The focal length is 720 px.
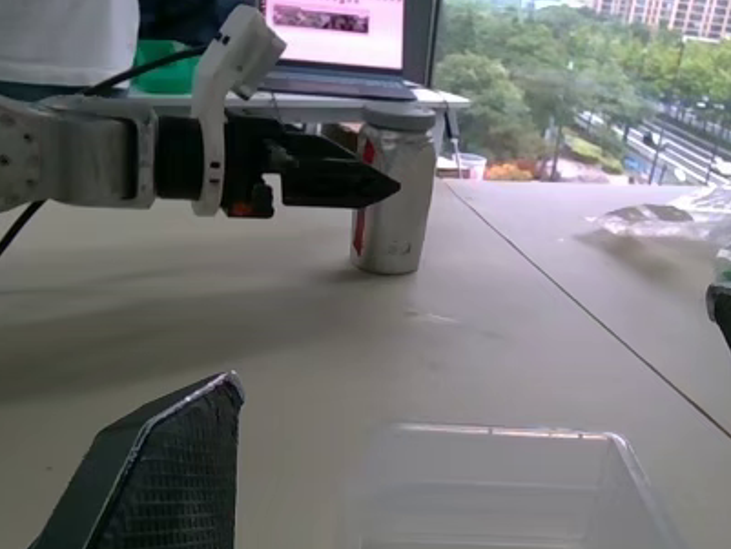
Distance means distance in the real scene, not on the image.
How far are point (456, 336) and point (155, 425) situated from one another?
37.5 centimetres

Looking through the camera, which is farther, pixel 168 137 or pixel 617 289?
pixel 617 289

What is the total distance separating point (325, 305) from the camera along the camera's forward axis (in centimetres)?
45.5

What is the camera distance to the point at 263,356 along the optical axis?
0.38 m

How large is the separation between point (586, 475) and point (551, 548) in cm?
4.9

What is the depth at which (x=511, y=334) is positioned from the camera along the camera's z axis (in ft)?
1.51

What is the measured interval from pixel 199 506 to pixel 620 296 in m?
0.51

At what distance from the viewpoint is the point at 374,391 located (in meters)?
0.36

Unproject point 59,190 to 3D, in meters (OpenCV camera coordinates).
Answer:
(-0.159, -0.043, 0.387)

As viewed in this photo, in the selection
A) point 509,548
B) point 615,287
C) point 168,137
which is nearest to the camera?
point 509,548

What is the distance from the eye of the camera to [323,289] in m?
0.48

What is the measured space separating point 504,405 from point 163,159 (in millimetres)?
224

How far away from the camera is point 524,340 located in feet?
1.50

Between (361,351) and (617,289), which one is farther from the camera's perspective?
(617,289)

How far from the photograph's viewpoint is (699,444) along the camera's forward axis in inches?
13.84

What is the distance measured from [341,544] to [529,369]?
199 mm

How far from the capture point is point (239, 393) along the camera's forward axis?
0.10 m

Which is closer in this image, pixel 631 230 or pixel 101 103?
pixel 101 103

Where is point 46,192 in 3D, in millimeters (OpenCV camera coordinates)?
(-165, -42, 386)

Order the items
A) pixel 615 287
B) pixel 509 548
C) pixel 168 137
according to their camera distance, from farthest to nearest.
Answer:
pixel 615 287, pixel 168 137, pixel 509 548

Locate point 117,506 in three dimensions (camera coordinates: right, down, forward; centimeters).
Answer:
(-2.3, 2.2, 6.7)

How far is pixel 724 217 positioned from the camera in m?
0.57

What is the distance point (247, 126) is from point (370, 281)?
5.80 inches
